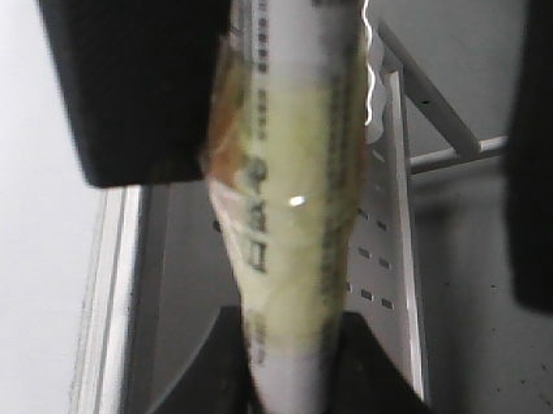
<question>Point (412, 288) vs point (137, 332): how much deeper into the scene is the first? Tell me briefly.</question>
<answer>Just about 15.7 inches.</answer>
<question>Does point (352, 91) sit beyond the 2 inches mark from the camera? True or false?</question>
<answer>true</answer>
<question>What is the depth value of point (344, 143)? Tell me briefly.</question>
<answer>3.5 inches from the camera.</answer>
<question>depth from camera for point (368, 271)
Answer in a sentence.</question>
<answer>Point (368, 271) sits about 24.2 inches away.</answer>
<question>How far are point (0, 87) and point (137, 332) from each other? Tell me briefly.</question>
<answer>Around 5.1 inches.</answer>
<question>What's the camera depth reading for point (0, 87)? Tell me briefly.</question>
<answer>Estimated at 11.7 inches.</answer>
